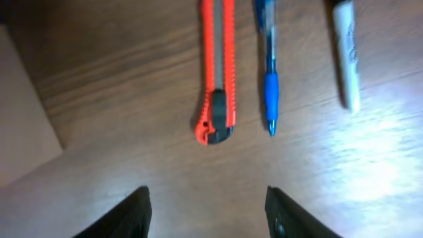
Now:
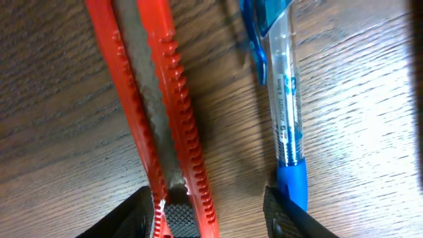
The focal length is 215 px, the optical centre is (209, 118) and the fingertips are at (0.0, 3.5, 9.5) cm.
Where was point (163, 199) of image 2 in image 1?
[211, 92]
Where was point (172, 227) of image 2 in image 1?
[214, 108]
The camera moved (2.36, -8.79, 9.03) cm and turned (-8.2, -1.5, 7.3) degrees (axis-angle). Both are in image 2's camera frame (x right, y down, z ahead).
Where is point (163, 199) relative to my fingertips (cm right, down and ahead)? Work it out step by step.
Match in image 1: (211, 92)
Lens distortion: small
With the camera's turn undone = (211, 92) rotated by (8.2, 1.5, -7.3) degrees = (211, 60)
Disparity in y = 60 − 199 = -139 px
Pixels from centre = 60 − 118 = -58 px
Depth = (focal length × move down − pixels from centre × move ahead) / disparity = (215 × (-8.79) − (-58) × 9.03) / (-139) = (-1889.85 − (-523.74)) / (-139) = -1366.11 / (-139) = 9.8 cm
Right of the camera = (x − centre x) × depth / focal length = (163 − 209) × 9.8 / 215 = -2.1 cm
Down from the camera = (y − centre y) × depth / focal length = (199 − 118) × 9.8 / 215 = 3.7 cm
Offset = (right, down, depth) − fingertips = (-2.1, 3.7, 9.8) − (0.0, 3.5, 9.5) = (-2.1, 0.2, 0.3) cm
Would closing now pinch that exact spot? maybe
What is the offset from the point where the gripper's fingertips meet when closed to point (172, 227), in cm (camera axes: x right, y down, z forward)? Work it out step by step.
Match in image 1: (214, 108)
Lens distortion: small
With the camera's turn undone = (214, 108) rotated by (8.2, 1.5, -7.3) degrees = (216, 76)
Disparity in y = 76 − 227 = -151 px
Pixels from centre = 76 − 118 = -42 px
Depth = (focal length × move down − pixels from centre × move ahead) / disparity = (215 × (-8.79) − (-42) × 9.03) / (-151) = (-1889.85 − (-379.26)) / (-151) = -1510.59 / (-151) = 10.0 cm
Right of the camera = (x − centre x) × depth / focal length = (172 − 209) × 10.0 / 215 = -1.7 cm
Down from the camera = (y − centre y) × depth / focal length = (227 − 118) × 10.0 / 215 = 5.1 cm
Offset = (right, down, depth) − fingertips = (-1.7, 5.1, 10.0) − (0.0, 3.5, 9.5) = (-1.7, 1.6, 0.5) cm
Would closing now pinch that exact spot? maybe
